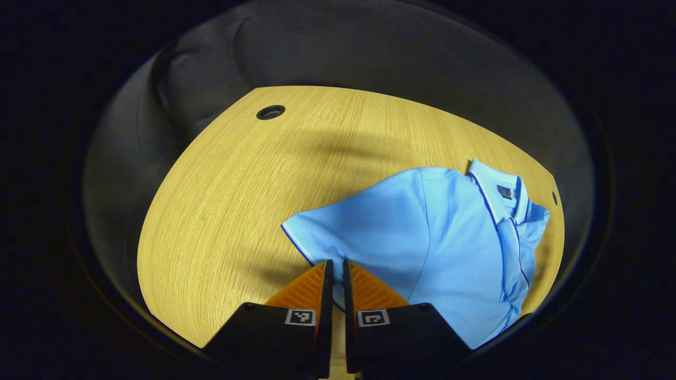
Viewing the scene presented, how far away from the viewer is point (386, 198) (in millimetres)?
168

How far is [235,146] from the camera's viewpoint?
0.220 meters

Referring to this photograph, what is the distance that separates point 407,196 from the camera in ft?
0.552

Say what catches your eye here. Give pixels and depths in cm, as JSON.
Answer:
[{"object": "light blue polo shirt", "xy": [438, 232], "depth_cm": 15.0}, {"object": "wooden table", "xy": [237, 174], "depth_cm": 19.4}]

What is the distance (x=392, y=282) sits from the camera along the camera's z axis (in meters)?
0.126

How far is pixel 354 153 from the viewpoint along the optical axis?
0.210 meters

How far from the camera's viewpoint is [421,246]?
143 millimetres

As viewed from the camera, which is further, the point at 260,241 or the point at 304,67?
the point at 304,67

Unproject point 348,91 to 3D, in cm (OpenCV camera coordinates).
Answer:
(2.4, -25.2, 30.1)

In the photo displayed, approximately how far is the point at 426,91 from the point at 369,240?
13.71 inches

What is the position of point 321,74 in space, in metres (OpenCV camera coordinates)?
(-0.035, -0.295, 0.278)

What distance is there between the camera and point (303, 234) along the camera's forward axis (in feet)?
0.483

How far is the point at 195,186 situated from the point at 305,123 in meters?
0.205

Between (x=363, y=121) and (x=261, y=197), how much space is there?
0.199 metres

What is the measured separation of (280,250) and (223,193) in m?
0.113

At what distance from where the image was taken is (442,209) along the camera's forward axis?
16.3 cm

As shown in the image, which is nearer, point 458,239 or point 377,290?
point 377,290
